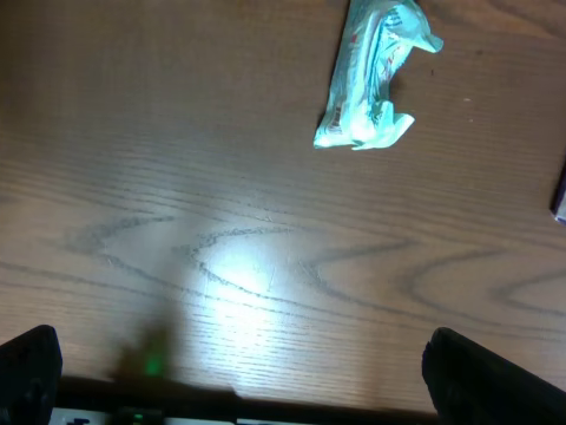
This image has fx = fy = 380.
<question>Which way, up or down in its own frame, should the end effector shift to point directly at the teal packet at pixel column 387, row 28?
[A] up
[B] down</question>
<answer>[A] up</answer>
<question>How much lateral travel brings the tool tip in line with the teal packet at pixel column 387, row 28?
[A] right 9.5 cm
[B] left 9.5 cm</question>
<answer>[A] right 9.5 cm</answer>
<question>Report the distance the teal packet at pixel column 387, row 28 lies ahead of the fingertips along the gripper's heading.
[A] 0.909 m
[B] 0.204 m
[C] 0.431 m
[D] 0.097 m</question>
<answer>[B] 0.204 m</answer>
